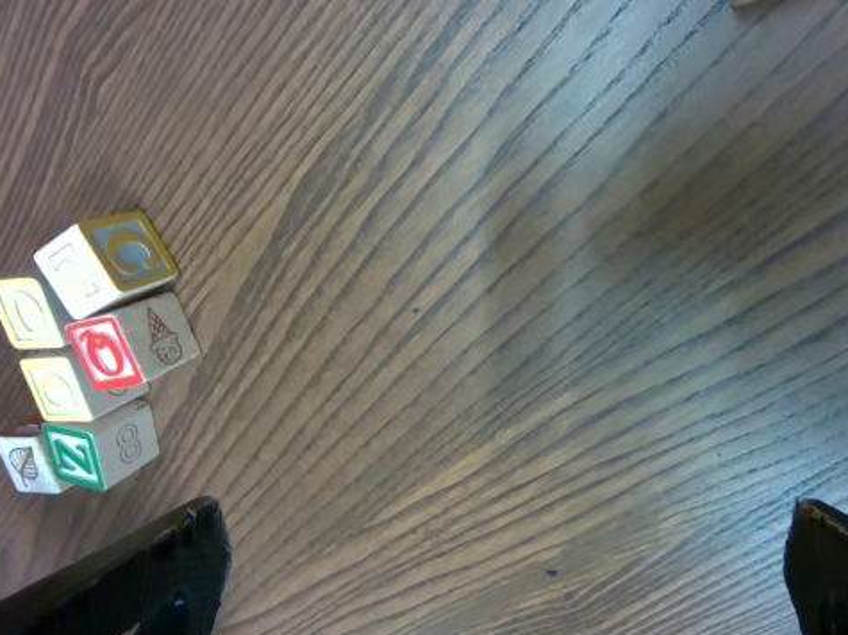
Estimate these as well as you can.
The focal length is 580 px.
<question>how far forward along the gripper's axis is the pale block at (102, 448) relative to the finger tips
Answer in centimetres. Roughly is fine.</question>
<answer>13 centimetres.</answer>
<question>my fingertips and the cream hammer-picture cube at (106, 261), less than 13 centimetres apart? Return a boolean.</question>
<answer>False</answer>
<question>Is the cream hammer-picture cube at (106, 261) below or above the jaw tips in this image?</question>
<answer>Above.</answer>
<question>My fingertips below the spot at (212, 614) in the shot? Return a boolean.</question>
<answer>False.</answer>
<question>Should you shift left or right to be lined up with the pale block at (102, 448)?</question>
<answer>Left.</answer>
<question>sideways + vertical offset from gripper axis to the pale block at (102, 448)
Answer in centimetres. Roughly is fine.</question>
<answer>18 centimetres left / 8 centimetres down.</answer>
